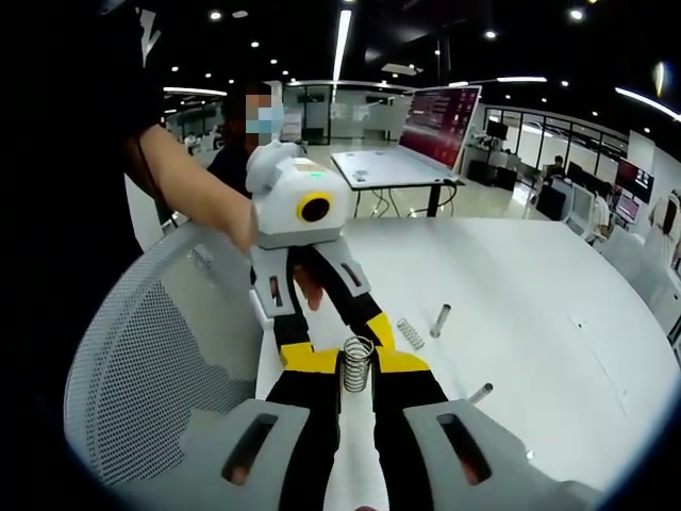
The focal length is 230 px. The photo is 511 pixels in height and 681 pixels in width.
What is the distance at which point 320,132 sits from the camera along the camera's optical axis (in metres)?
5.199

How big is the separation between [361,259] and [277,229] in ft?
0.997

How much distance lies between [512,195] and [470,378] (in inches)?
214.03

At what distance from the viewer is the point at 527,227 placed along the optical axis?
644 mm

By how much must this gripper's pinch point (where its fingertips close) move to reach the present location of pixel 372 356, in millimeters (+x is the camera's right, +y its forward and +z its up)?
(7, -19, 8)

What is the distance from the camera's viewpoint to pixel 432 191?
713 mm

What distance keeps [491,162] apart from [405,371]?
227.30 inches

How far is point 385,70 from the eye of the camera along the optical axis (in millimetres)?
4257

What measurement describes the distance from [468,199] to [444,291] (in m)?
3.691

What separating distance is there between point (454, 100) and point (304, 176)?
523 millimetres

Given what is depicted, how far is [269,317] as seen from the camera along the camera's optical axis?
0.146m

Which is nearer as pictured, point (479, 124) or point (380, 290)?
point (380, 290)

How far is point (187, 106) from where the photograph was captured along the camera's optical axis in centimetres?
353.2

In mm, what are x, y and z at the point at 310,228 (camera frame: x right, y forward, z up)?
(-31, 174, 18)

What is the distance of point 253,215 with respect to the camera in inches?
6.81

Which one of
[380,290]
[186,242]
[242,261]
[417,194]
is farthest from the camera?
[417,194]

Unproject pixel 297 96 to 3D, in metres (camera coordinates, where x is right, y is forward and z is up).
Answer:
(-1.348, 4.657, 3.930)

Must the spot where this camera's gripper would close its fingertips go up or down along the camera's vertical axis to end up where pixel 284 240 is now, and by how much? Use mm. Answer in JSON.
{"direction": "up", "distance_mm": 70}

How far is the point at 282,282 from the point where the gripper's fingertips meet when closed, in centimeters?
7.7

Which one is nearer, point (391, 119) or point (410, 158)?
point (410, 158)

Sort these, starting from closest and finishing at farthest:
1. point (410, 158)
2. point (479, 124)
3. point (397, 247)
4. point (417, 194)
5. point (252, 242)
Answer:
1. point (252, 242)
2. point (397, 247)
3. point (410, 158)
4. point (417, 194)
5. point (479, 124)

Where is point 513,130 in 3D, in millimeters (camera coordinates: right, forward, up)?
(4248, 4105, 3140)

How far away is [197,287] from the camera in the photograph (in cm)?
22.6

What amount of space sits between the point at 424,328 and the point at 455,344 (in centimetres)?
5.5

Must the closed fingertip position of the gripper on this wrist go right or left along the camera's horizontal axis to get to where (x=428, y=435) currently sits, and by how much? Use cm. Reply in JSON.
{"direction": "right", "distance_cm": 1.7}

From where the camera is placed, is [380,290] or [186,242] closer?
[186,242]

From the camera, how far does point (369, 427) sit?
0.185m
